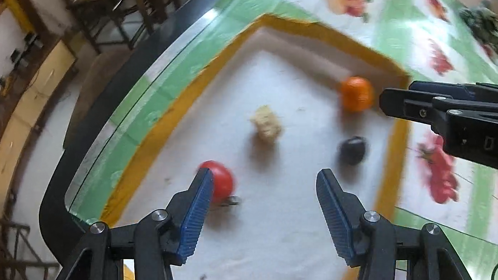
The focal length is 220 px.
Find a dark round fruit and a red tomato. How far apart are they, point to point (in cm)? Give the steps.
Dark round fruit: at (353, 150), depth ≈ 18.4 cm
Red tomato: at (222, 183), depth ≈ 16.2 cm
Offset in the image plane ≈ 11.3 cm
Depth offset = 18.4 − 16.2 = 2.2 cm
Distance = √(offset in the image plane² + depth offset²) = √(11.3² + 2.2²) = 11.5 cm
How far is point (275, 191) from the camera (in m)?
0.184
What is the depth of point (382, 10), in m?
0.302
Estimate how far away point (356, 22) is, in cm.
28.6
